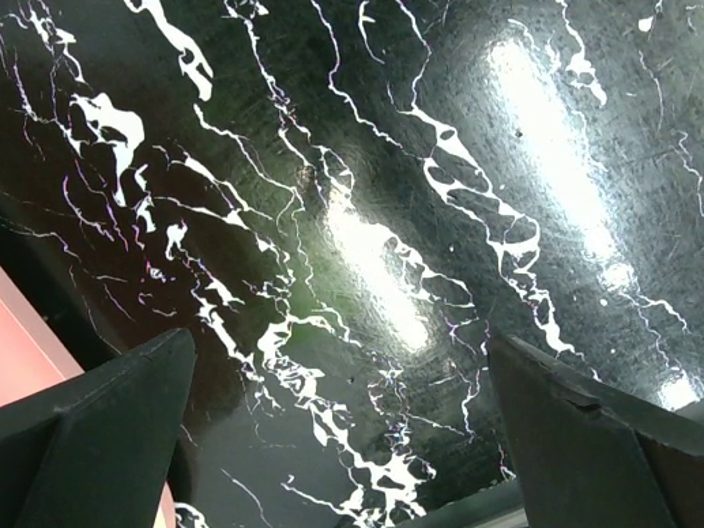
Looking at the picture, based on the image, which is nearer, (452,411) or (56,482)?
(56,482)

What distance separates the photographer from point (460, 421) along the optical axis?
308 mm

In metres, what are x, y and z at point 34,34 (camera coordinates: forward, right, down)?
(0.258, -0.155, -0.112)

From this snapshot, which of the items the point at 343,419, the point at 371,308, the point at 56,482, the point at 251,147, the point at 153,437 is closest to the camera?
the point at 56,482

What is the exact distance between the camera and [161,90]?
0.26 metres

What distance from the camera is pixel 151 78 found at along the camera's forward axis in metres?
0.26

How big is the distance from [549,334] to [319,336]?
4.95 inches

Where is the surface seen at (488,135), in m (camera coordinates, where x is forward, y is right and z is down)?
(0.257, 0.065, -0.062)

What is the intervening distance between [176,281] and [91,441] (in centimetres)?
21.2

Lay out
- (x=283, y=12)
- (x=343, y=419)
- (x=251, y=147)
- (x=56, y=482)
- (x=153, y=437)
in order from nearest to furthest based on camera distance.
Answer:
1. (x=56, y=482)
2. (x=153, y=437)
3. (x=283, y=12)
4. (x=251, y=147)
5. (x=343, y=419)

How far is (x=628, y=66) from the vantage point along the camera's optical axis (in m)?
0.24

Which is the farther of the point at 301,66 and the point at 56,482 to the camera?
the point at 301,66

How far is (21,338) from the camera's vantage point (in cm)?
27.8

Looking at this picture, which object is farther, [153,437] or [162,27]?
[162,27]

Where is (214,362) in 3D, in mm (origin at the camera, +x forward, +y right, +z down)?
(308, -81, 58)

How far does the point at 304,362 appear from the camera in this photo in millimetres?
304

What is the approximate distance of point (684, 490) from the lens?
0.06 meters

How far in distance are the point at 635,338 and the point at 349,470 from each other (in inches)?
7.17

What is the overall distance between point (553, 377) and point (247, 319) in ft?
0.71

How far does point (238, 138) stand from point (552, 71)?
15.2 centimetres

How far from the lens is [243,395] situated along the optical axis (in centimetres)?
31.4

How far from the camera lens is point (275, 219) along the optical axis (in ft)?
0.91

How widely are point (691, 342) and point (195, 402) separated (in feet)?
0.93
